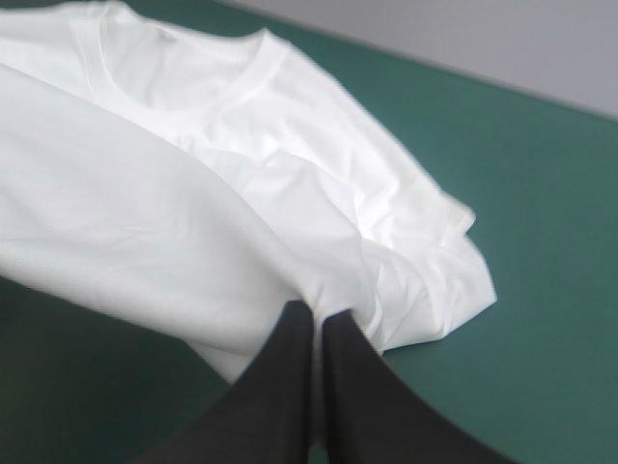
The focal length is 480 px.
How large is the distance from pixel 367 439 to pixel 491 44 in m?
0.43

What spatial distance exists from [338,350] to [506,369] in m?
0.26

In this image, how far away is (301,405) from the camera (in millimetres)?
80

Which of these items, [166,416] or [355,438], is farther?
[166,416]

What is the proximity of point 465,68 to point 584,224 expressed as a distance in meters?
0.17

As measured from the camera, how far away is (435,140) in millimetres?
382

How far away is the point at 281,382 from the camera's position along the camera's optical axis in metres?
0.08

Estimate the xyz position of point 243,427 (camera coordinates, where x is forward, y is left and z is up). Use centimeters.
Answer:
(6.8, 0.9, -3.1)

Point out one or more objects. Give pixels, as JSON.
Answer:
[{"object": "neckband", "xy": [253, 84]}]

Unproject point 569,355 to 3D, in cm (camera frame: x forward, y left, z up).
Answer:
(30.8, -16.7, -9.3)

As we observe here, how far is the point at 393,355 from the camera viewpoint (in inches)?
12.37

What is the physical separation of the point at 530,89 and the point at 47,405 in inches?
16.89

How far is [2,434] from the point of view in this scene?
11.57 inches

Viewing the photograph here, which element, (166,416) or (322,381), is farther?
(166,416)

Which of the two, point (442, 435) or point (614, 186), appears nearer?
point (442, 435)

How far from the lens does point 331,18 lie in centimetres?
44.9

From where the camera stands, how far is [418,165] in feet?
1.21

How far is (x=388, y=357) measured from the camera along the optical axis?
0.31 metres
